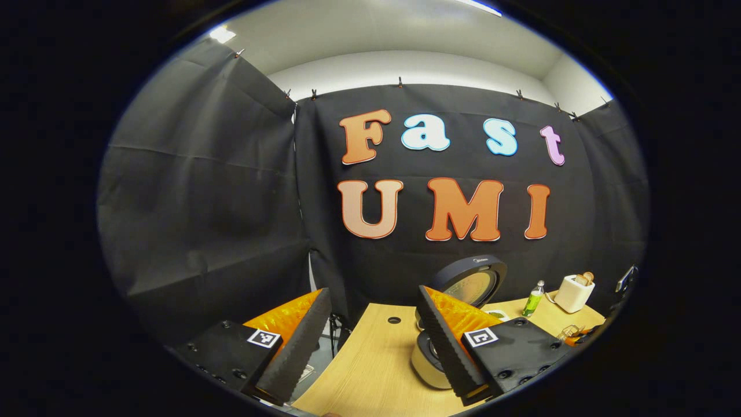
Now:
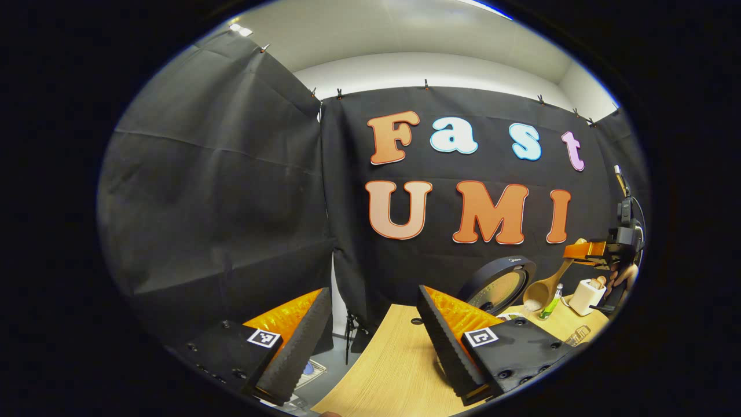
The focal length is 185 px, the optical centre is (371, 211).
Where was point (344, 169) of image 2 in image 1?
[317, 170]
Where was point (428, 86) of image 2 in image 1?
[402, 84]
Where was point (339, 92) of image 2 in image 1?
[314, 93]
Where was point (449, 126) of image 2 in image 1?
[421, 123]
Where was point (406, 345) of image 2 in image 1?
[382, 344]
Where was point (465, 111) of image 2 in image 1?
[439, 108]
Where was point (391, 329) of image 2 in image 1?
[367, 328]
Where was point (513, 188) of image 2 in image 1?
[487, 184]
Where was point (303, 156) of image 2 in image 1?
[276, 159]
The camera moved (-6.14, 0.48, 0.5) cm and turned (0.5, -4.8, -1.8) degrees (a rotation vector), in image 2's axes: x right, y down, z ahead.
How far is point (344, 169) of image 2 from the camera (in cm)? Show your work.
In image 1: (317, 170)
Lens distortion: small
Without the rotation = (317, 170) rotated by (-0.5, 4.8, 1.8) degrees = (335, 171)
Disparity in x = 335 - 344 = -9 px, too small to triangulate
Estimated depth ~ 100.9 cm
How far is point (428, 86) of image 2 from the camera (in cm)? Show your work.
In image 1: (402, 84)
Lens distortion: too large to triangulate
Estimated depth ~ 81.5 cm
